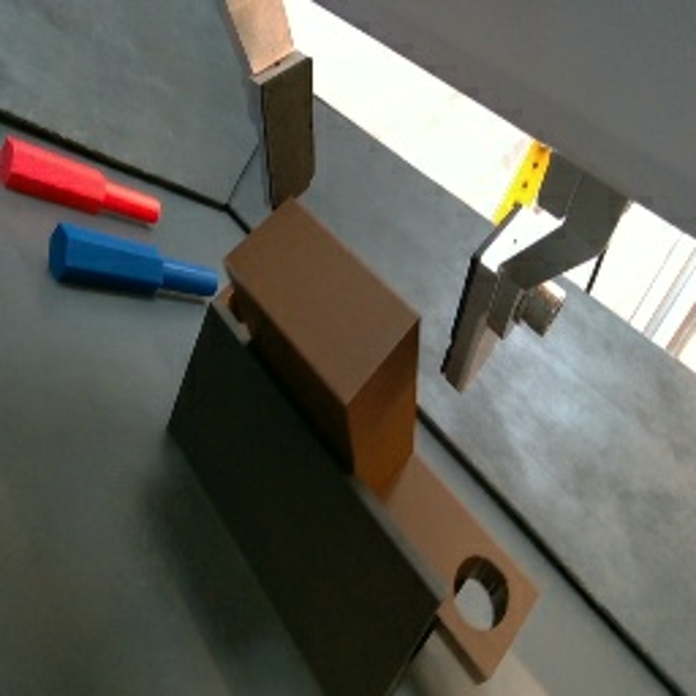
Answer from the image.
Question: the camera and the spot at pixel (256, 623) more than 8 centimetres apart?
Answer: Yes.

Question: The spot at pixel (85, 42) is how far from the camera? [centimeters]
Answer: 37.2 centimetres.

Question: What's the distance from my viewpoint to the spot at pixel (401, 441)? [centimeters]
Answer: 16.0 centimetres.

Question: Depth of the spot at pixel (357, 42) from the viewer? [centimeters]
Answer: 67.0 centimetres.

